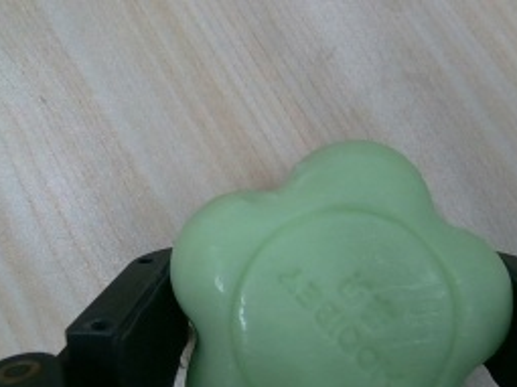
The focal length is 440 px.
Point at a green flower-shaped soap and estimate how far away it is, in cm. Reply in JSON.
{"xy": [345, 296], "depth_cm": 6.6}
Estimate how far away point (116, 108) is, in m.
0.11
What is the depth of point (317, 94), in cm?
11.4
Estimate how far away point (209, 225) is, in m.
0.07
